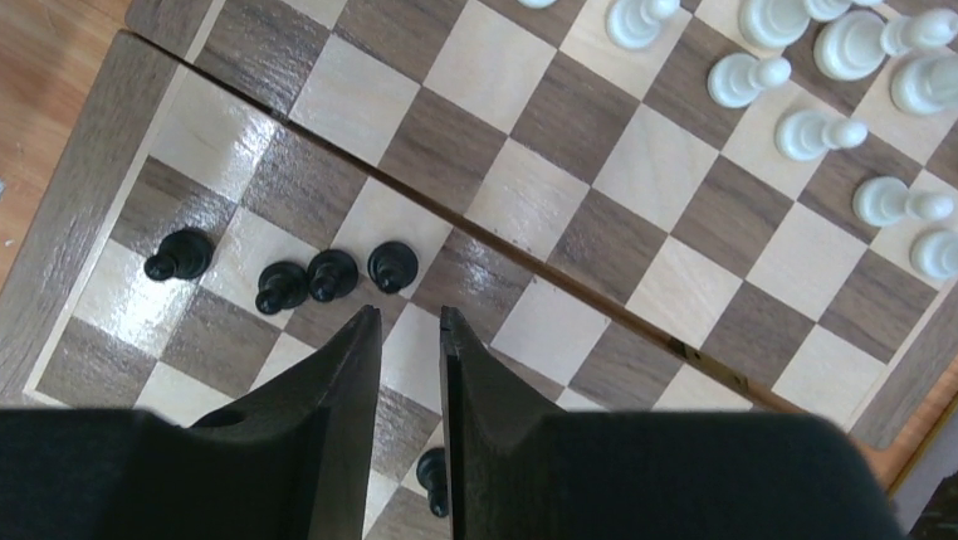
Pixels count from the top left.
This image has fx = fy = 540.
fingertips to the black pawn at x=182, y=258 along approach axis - 1.9 centimeters
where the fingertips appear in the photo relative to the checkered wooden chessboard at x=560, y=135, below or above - below
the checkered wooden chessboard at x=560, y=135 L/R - right
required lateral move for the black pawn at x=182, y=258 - left
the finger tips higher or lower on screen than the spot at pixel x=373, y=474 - higher
